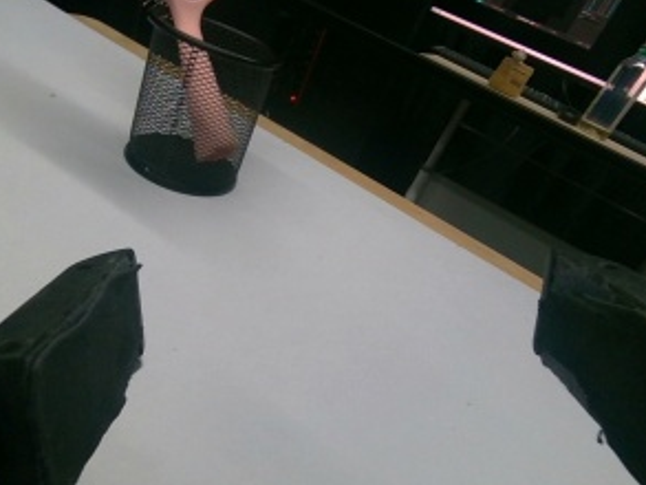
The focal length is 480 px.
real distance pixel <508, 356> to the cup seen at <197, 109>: 25.5 cm.
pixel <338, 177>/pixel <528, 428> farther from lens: Pixel <338, 177>.
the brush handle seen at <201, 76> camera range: 28.4 cm.
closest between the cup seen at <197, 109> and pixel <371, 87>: The cup seen at <197, 109>.
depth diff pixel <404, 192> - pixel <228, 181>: 148.9 cm.
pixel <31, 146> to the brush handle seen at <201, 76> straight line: 11.8 cm.
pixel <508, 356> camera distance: 32.0 cm.
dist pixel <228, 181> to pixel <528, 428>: 24.1 cm.
